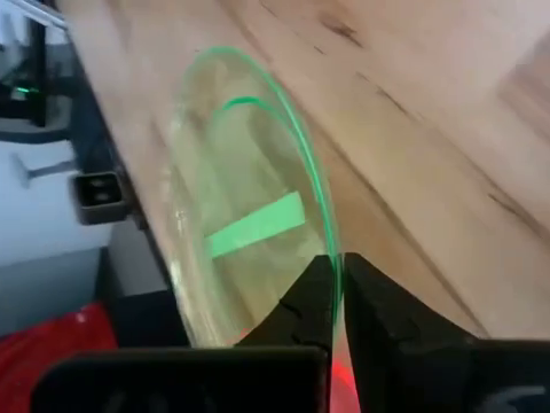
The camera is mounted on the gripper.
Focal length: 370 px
1. what's the real distance the spot at 427,255 to the spot at 4,236
In inches, please. Leave out the unit.
145.1
2. How far from the camera would you say the spot at 470,69 is (inches)? Leave out the unit.
4.6
3. The spot at 398,106 is how far from the camera (inches)? Leave out the unit.
5.5
4. Estimate the distance between the camera and the spot at 402,212. In inches, please. Leave out the unit.
5.7
5. distance from camera to the spot at 427,255 (inches)? Leave out the unit.
5.4
6. Work out how much farther the spot at 4,236 lies from the camera than the spot at 307,43 does. In inches, please. Leave out the unit.
114.7
